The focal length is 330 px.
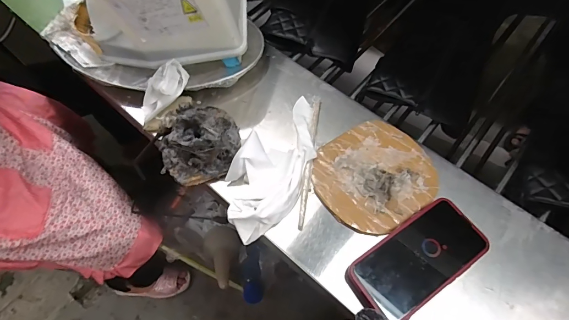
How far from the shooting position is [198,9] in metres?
0.400

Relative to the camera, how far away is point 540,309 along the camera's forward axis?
363 mm

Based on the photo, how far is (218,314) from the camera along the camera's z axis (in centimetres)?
104.9

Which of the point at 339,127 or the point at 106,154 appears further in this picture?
the point at 106,154

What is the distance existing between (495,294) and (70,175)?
2.638ft

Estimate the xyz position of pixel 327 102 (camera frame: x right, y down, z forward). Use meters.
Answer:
(0.065, -0.087, 0.496)

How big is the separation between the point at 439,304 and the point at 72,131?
927mm

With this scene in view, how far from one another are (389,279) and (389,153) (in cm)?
16.6

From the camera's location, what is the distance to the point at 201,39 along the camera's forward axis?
1.473 ft

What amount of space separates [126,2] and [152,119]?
0.148 metres

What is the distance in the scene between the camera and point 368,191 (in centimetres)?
41.2

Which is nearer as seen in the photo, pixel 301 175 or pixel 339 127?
pixel 301 175

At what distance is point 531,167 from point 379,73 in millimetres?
260

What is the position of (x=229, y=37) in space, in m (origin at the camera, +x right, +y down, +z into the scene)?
(-0.075, -0.168, 0.451)

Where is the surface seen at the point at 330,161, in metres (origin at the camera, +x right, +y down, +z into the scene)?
(0.062, 0.003, 0.440)

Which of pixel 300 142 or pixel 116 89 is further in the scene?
pixel 116 89

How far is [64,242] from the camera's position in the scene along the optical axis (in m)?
0.650

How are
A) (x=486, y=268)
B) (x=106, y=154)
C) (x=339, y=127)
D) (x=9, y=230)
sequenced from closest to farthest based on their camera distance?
1. (x=486, y=268)
2. (x=339, y=127)
3. (x=9, y=230)
4. (x=106, y=154)

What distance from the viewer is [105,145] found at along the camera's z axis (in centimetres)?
98.9

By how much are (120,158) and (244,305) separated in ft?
2.020

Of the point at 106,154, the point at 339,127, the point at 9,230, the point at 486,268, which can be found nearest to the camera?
the point at 486,268

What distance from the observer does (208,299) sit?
106.3cm

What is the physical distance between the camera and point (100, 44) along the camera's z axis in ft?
1.609
